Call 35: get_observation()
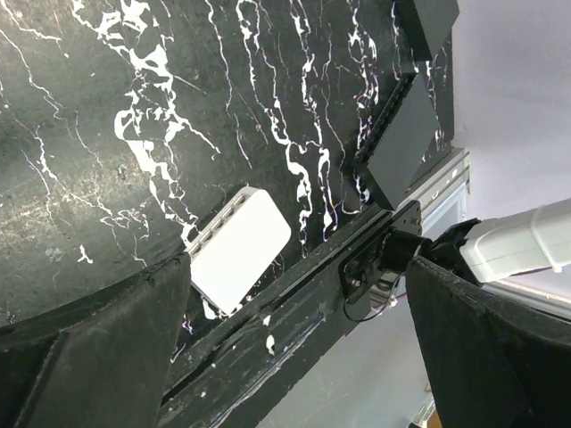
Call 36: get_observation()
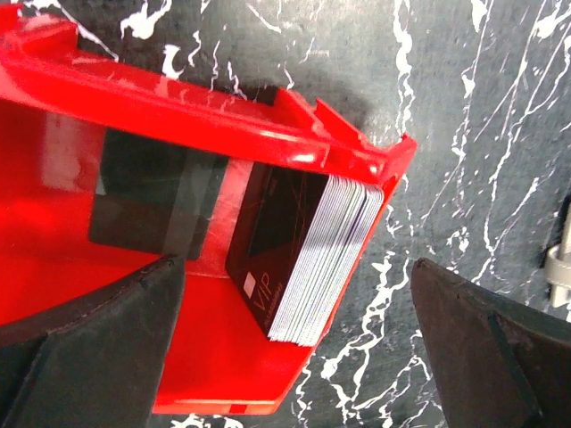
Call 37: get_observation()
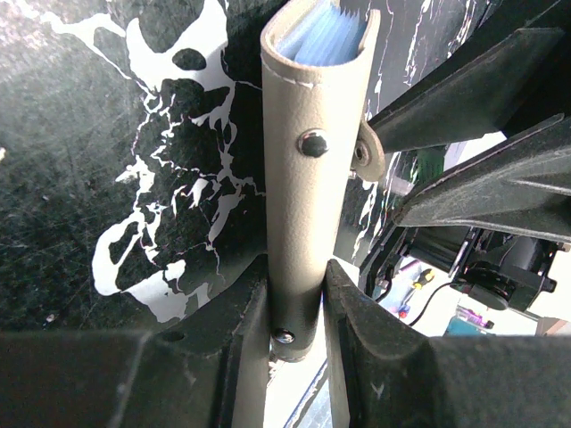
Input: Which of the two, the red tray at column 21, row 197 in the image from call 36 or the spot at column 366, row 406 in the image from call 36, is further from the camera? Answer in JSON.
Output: {"estimate": "spot at column 366, row 406 in the image from call 36"}
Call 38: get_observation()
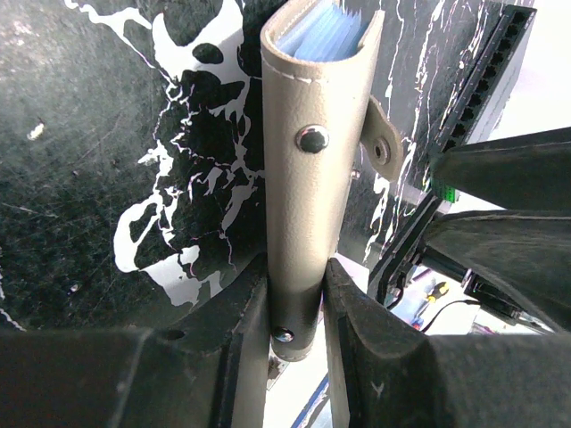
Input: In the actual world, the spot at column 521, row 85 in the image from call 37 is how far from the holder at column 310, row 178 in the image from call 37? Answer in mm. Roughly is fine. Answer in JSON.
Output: {"estimate_mm": 116}
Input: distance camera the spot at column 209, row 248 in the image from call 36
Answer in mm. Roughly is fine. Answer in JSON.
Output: {"estimate_mm": 206}
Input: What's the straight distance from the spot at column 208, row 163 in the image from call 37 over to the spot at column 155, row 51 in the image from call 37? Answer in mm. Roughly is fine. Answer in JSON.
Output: {"estimate_mm": 35}
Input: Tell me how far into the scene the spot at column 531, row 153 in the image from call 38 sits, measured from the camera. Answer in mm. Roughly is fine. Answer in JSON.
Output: {"estimate_mm": 114}
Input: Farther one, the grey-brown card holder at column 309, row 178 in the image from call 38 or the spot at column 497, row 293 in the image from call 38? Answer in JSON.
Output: {"estimate": "spot at column 497, row 293 in the image from call 38"}
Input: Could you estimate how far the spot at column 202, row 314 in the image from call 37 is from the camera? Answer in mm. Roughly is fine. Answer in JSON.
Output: {"estimate_mm": 90}
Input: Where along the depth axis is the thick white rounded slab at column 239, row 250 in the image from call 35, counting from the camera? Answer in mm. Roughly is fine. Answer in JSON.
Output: {"estimate_mm": 350}
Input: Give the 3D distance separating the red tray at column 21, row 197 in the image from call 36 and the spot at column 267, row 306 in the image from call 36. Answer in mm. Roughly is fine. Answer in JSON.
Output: {"estimate_mm": 120}
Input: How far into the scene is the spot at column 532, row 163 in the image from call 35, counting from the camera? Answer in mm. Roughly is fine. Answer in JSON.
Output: {"estimate_mm": 634}
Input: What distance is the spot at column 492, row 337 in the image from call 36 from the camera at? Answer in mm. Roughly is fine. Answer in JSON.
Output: {"estimate_mm": 84}
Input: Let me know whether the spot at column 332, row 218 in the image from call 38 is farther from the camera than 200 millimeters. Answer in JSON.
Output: {"estimate": false}
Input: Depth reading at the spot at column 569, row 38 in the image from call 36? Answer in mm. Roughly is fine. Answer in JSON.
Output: {"estimate_mm": 190}
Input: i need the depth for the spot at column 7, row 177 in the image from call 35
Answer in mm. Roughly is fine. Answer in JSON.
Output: {"estimate_mm": 241}
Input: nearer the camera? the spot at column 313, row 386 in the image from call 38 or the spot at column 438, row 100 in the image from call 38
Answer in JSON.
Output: {"estimate": "spot at column 313, row 386 in the image from call 38"}
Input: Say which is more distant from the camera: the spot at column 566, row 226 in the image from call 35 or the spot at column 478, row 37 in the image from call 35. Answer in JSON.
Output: {"estimate": "spot at column 478, row 37 in the image from call 35"}
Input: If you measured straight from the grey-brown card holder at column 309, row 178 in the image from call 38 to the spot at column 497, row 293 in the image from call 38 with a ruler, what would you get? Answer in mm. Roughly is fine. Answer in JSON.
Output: {"estimate_mm": 374}
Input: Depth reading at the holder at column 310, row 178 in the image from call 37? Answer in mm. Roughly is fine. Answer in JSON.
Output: {"estimate_mm": 85}
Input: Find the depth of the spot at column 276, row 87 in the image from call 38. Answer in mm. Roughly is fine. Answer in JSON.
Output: {"estimate_mm": 76}
